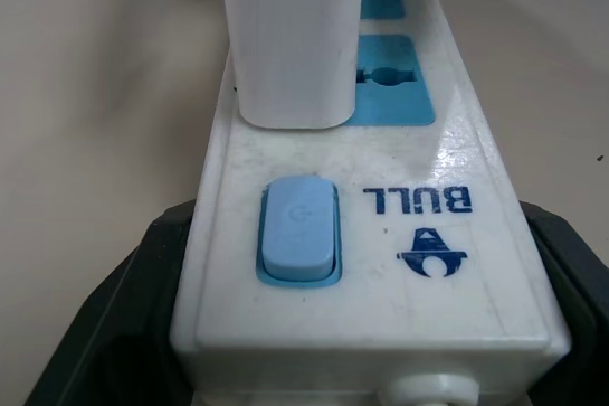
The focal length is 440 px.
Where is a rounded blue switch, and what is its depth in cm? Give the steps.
Position in the image: (297, 248)
Edge pixels: (263, 228), (335, 228)
Size in pixels = 335 − 263 = 72 px
Actual size ≈ 1.1 cm
Depth = focal length × actual size ÷ size in pixels = 440 × 1.1 ÷ 72 = 6.7 cm
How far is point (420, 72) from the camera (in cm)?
10.2
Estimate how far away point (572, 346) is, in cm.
6.3
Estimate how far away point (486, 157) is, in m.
0.09
